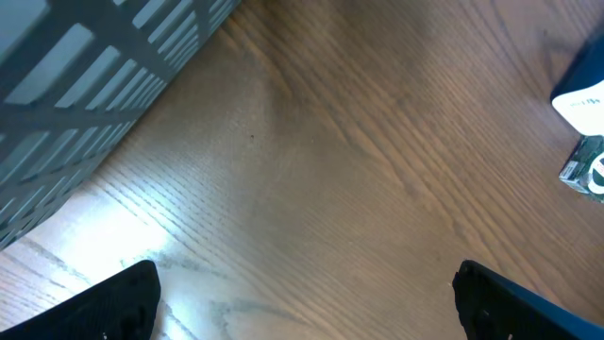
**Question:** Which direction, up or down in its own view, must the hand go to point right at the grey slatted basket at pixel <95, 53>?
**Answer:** Go up.

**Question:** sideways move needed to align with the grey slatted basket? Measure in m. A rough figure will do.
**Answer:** About 0.08 m to the left.

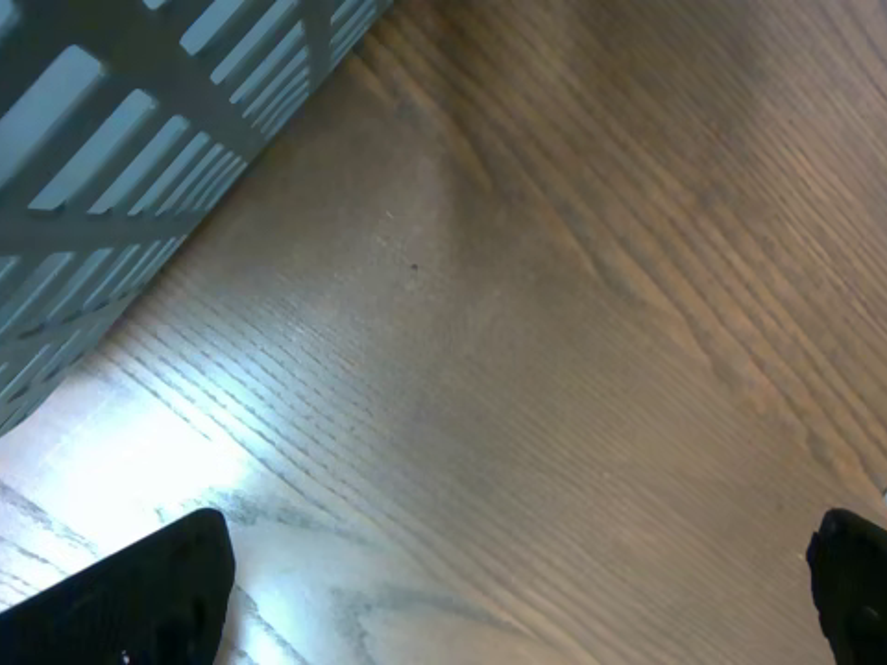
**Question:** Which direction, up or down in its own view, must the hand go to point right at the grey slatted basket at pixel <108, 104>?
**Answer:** Go up.

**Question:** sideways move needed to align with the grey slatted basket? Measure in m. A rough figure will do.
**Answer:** About 0.08 m to the left.

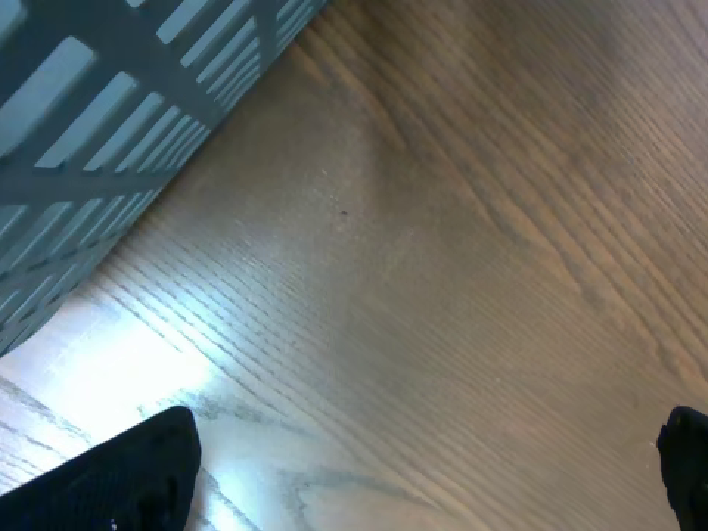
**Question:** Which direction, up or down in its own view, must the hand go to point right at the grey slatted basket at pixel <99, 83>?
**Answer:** Go up.

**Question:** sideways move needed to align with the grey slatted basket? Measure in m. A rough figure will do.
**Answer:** About 0.08 m to the left.

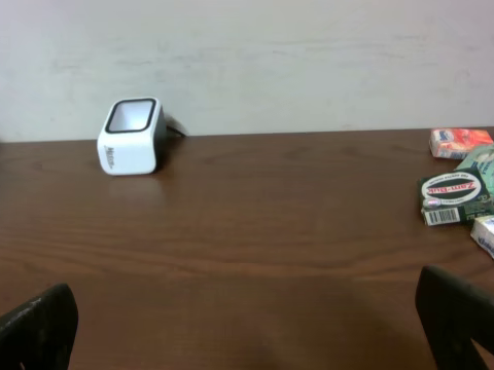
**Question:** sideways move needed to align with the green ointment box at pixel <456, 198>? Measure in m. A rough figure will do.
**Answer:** About 0.23 m to the right.

